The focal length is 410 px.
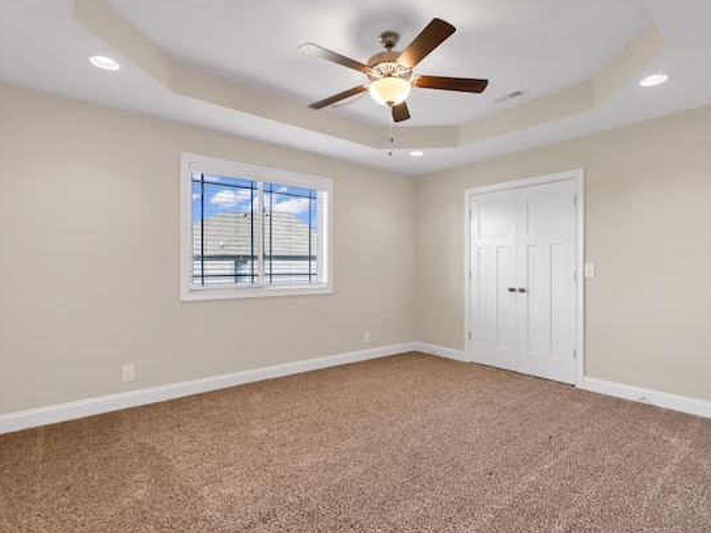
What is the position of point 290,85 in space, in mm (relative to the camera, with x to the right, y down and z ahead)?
(-548, -1527, 3464)

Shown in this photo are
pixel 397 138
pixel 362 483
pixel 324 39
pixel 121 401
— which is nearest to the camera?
pixel 362 483

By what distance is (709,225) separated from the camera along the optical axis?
10.3 ft

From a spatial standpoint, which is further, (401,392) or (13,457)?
(401,392)

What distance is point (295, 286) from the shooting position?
15.1ft

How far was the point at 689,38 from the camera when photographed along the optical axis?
2.24 m

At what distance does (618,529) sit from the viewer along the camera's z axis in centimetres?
182

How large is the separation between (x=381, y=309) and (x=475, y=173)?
2085 millimetres

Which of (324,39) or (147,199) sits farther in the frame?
(147,199)

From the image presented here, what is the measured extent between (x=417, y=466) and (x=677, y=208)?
2989mm

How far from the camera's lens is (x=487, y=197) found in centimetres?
481

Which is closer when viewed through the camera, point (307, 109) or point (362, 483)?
point (362, 483)

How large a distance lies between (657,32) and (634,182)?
5.00 feet

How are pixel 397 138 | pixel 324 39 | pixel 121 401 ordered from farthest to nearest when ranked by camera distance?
pixel 397 138 → pixel 121 401 → pixel 324 39

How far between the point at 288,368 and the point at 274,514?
250 cm

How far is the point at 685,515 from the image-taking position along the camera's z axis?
6.27ft

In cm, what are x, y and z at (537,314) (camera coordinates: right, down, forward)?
(196, 52, 434)

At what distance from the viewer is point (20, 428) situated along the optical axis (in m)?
3.03

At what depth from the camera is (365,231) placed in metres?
5.17

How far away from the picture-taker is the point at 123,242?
3.48 metres

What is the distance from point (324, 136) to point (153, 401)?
287 cm

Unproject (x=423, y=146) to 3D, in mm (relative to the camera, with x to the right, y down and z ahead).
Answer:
(742, -1304, 4388)

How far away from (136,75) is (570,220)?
3941mm
